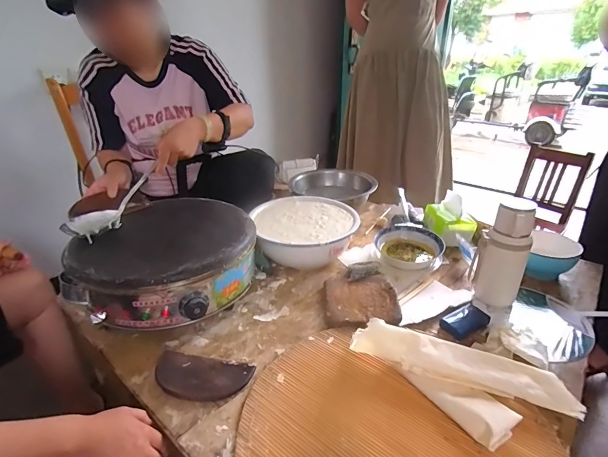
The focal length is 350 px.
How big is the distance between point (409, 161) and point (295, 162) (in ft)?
2.307

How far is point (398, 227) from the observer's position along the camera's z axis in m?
0.956

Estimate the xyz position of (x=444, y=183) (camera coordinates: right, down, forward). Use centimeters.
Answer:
(63.8, -20.2, 156.7)

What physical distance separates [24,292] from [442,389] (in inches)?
35.82

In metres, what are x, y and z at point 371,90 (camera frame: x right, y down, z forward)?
(0.290, -0.586, 1.477)

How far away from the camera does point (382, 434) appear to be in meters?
0.481

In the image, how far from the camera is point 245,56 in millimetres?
1650

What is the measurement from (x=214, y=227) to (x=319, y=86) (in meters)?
1.535

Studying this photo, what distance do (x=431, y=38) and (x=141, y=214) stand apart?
1.294m

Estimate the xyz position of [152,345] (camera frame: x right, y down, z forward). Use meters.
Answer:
(-0.284, 0.220, 0.651)

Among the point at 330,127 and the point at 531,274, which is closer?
the point at 531,274

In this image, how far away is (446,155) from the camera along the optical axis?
5.064ft

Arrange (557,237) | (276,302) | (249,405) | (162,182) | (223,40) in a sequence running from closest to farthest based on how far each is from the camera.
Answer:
(249,405) < (276,302) < (557,237) < (162,182) < (223,40)

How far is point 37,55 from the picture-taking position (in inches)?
43.27

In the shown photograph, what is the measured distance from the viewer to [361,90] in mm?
1489

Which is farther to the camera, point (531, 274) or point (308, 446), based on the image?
point (531, 274)

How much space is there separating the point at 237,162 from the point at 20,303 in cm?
69.0

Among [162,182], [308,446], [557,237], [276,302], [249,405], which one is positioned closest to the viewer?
[308,446]

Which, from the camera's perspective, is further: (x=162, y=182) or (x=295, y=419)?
(x=162, y=182)

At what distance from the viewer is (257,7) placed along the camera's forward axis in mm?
1679

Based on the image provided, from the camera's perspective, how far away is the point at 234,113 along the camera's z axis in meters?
0.946

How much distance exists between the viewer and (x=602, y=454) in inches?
36.26

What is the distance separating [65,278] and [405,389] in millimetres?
637
